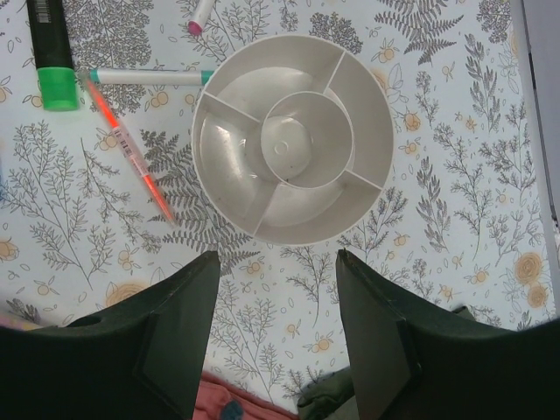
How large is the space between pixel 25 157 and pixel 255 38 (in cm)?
23.0

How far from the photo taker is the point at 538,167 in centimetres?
40.3

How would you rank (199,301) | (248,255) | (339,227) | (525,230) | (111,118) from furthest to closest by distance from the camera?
(525,230) > (248,255) > (111,118) > (339,227) > (199,301)

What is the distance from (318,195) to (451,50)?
0.707 ft

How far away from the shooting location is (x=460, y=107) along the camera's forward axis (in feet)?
1.21

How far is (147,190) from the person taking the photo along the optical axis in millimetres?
315

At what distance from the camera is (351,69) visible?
0.830ft

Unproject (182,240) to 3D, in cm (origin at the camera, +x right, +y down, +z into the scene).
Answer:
(-9.4, 2.5, 32.9)

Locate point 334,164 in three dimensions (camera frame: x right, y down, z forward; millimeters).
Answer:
(36, -33, 231)

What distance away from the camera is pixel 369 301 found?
0.308 feet

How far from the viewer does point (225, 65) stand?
0.748 feet

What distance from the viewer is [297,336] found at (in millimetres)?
365

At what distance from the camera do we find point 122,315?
78 mm

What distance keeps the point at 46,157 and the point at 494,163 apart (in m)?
0.46

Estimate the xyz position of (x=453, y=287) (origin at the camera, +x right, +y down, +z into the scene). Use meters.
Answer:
(0.200, 0.085, 0.394)

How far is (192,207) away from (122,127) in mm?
95

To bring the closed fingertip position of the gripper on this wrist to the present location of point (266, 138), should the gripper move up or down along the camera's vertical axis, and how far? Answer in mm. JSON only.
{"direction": "up", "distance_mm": 67}

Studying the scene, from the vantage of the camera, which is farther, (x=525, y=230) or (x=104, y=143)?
(x=525, y=230)

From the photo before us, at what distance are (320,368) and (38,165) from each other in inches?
13.41

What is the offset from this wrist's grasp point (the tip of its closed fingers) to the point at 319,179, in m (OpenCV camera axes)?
(0.028, -0.042, 0.081)

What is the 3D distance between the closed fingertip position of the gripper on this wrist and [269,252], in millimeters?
199

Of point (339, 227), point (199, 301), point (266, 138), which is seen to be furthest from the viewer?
point (339, 227)

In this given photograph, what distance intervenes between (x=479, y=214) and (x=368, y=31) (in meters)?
0.23

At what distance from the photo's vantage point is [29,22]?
27.3cm

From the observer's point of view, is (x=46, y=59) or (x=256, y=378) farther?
(x=256, y=378)

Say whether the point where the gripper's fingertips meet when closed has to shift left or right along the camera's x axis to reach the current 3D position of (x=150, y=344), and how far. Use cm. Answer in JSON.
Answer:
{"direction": "left", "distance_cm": 2.6}

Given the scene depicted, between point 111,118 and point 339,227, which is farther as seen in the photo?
point 111,118
